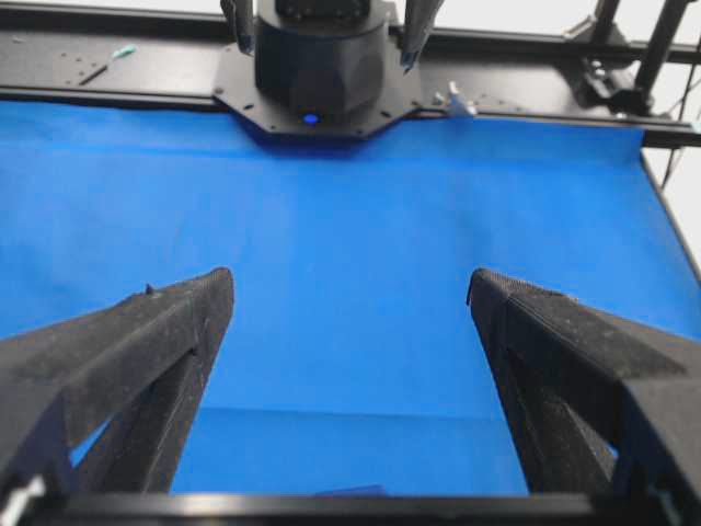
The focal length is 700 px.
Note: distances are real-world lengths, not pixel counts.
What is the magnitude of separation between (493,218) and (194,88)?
33.0cm

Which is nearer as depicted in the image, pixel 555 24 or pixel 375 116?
pixel 375 116

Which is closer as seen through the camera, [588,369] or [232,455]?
[588,369]

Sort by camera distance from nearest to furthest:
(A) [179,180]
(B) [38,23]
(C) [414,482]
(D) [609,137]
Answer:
(C) [414,482], (A) [179,180], (D) [609,137], (B) [38,23]

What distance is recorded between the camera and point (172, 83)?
0.706m

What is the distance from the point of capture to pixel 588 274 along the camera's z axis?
0.552m

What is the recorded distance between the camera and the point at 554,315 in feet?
0.395

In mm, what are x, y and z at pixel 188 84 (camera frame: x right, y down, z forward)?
(-152, -176, 707)

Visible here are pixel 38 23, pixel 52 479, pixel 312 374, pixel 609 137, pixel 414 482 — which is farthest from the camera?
pixel 38 23

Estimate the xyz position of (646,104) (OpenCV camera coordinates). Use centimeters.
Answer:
(32.7, -16.3, 73.6)

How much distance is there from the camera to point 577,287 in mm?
541

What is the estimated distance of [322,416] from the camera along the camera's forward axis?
1.467 feet

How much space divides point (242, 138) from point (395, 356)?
26.7 cm

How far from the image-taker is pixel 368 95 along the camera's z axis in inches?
25.79

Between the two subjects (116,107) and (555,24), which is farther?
(555,24)

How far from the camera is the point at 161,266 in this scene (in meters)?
0.527

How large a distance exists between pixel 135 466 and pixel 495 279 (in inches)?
3.16

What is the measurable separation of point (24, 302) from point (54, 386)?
1.452 feet

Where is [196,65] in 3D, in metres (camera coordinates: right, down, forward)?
(-0.149, -0.204, 0.733)

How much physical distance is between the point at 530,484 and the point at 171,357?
6.9 centimetres

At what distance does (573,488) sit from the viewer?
12.0cm

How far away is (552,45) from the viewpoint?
0.792m
